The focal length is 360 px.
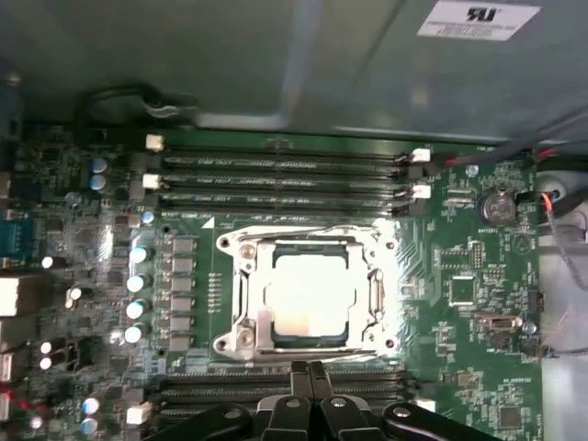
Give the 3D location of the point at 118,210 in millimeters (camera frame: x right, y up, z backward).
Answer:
(-96, 8, -196)

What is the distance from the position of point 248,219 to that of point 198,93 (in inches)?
2.75

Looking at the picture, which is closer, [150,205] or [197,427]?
[197,427]

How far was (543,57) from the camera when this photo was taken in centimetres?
12.8

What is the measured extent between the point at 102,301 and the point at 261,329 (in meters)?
0.086

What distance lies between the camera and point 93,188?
0.188 metres

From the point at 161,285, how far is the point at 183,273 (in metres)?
0.014

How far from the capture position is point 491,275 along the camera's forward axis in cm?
21.7

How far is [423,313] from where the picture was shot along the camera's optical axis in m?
0.210

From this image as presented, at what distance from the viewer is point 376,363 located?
20.5cm

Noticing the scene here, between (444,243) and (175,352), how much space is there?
0.539 feet

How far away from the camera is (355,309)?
199mm

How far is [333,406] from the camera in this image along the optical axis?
0.342ft

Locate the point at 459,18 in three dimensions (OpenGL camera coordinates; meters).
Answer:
(0.049, 0.062, -0.107)

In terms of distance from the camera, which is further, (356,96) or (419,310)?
(419,310)

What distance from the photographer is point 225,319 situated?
0.650 feet

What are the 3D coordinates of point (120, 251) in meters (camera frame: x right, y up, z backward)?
(-0.094, -0.014, -0.195)

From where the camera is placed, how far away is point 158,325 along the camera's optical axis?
0.194 meters

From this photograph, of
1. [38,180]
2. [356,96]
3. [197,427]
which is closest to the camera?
[197,427]

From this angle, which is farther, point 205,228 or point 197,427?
point 205,228

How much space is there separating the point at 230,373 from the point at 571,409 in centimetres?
21.9

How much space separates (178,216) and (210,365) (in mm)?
83

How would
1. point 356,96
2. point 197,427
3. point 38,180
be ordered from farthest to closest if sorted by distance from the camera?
point 38,180 > point 356,96 > point 197,427
